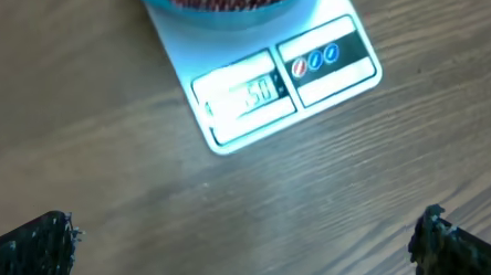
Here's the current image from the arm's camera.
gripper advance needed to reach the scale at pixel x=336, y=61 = 20 centimeters
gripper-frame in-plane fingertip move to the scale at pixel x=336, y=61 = right by 7 centimeters / down by 2 centimeters
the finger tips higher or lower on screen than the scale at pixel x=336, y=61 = lower
